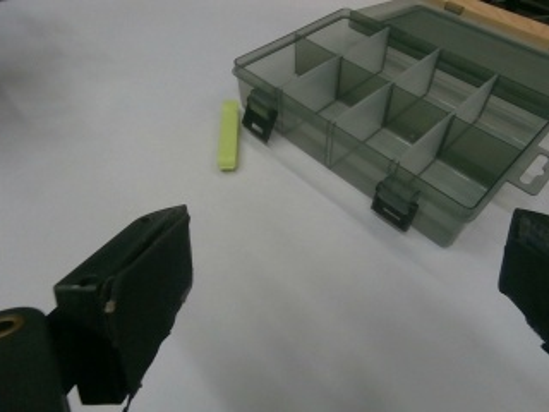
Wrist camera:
Let me know whether the spot at pixel (548, 98) is farther from the camera than 10 centimeters. (yes/no)
Answer: yes
What is the distance between the camera and the spot at pixel (244, 43) (cm)? Just the number.
Answer: 36.6
what depth is the spot at pixel (297, 40) at
I need it in cm. Just the number.
Answer: 29.5
Tell me if the spot at pixel (93, 191) is nearer to the camera than 14 centimeters. (yes/no)
Answer: no
Based on this photo, what's the distance between the spot at pixel (74, 363) and the spot at pixel (170, 158) (cm)? Just the number.
Answer: 22.1
